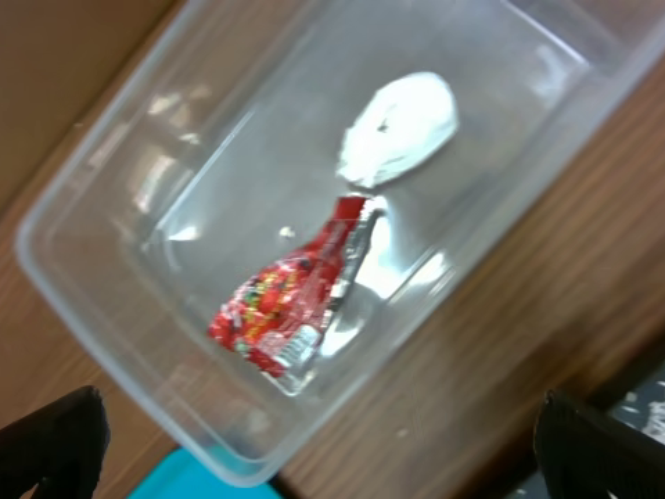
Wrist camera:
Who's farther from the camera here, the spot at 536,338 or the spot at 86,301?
the spot at 536,338
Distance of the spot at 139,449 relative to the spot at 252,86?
282 mm
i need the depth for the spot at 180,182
324 mm
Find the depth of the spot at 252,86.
320 mm
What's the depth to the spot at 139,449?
333 mm
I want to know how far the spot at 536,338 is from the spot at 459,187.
108 mm
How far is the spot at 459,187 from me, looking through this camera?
296 mm
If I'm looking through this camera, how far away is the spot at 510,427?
291 mm
